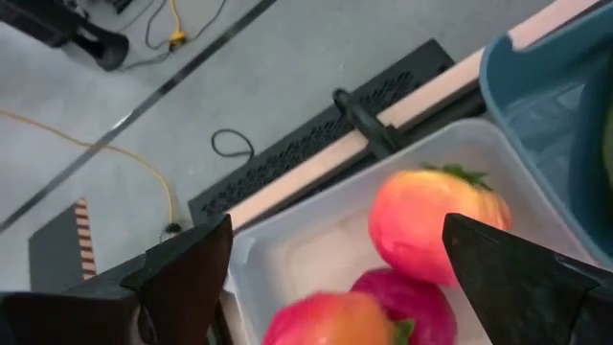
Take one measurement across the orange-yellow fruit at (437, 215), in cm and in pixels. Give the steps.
True size ≈ 6.5 cm
Endpoints: (390, 266), (475, 175)
Apparent size = √((475 - 390)² + (266 - 175)²) = 125 px
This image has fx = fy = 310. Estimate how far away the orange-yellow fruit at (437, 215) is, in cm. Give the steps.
Distance = focal length × true size / apparent size = 310 × 6.5 / 125 = 16.1 cm
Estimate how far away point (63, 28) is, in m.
1.629
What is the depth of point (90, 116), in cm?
176.6
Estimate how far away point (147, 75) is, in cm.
165.7
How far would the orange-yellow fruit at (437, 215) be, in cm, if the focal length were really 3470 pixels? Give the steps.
Distance = focal length × true size / apparent size = 3470 × 6.5 / 125 = 180.4 cm
